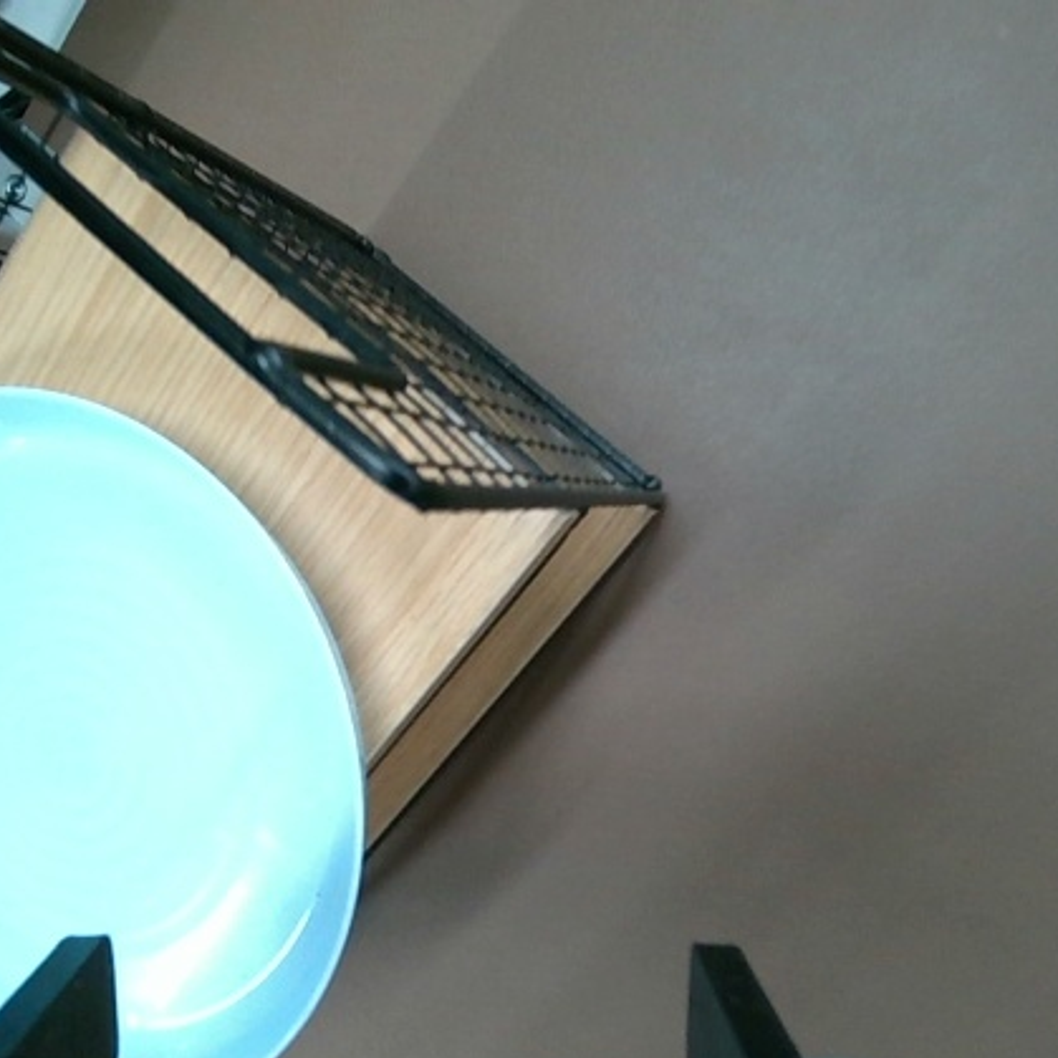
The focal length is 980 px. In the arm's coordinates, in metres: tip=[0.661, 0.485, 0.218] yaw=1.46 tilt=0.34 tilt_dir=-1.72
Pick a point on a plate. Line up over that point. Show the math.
Plate: at (46, 695)
Spot straight below the gripper: (640, 705)
Offset right in the picture ≈ -0.125 m
Offset up in the picture ≈ 0.029 m
Picture right, in the arm's axes = (cos(yaw), sin(yaw)) = (cos(1.46), sin(1.46)) = (0.111, 0.994)
Picture up, in the arm's axes = (-sin(yaw), cos(yaw)) = (-0.994, 0.111)
Move = offset right × picture right + offset up × picture up = -0.125 × (0.111, 0.994) + 0.029 × (-0.994, 0.111) = (-0.043, -0.121) m
New position = tip + move = (0.661, 0.485) + (-0.043, -0.121) = (0.618, 0.364) m
Length of the move = √((-0.043)² + (-0.121)²) = 0.128 m
Lined up to begin with (within 0.02 m)? 0.128 ≥ 0.02, so no
